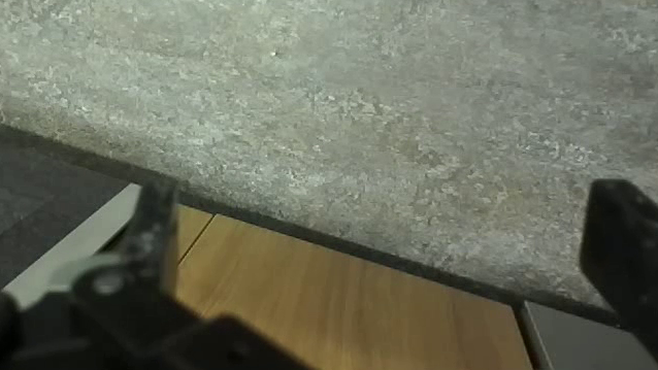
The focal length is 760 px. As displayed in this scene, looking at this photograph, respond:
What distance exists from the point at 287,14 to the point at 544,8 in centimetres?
38.6

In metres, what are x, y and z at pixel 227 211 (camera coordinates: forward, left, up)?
(1.286, 0.174, -0.046)

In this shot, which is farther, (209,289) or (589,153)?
(589,153)

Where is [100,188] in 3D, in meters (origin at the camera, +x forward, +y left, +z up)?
(1.067, 0.330, -0.006)

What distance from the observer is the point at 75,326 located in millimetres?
110

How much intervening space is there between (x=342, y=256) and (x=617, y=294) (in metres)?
1.00

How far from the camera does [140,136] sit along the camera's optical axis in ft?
4.17

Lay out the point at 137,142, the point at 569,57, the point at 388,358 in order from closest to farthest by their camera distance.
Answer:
the point at 388,358 < the point at 569,57 < the point at 137,142

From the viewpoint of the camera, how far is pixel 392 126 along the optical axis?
1227 mm

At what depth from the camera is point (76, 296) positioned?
11.0 centimetres

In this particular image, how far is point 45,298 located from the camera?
11.8cm

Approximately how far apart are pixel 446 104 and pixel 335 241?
0.29 meters

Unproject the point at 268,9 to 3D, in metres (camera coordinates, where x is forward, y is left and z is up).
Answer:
(1.195, 0.096, 0.282)

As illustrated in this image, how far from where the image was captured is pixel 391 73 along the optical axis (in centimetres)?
120.6

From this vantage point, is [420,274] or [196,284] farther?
[420,274]

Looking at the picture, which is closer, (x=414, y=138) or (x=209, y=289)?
(x=209, y=289)

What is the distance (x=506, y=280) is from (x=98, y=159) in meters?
0.71

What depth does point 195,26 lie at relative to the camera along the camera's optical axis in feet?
3.97

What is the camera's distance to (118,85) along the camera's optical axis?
1249 mm

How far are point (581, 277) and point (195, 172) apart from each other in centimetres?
63.5

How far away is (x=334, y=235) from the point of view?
50.52 inches

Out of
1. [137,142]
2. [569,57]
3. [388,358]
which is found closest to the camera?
[388,358]

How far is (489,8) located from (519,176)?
10.43 inches
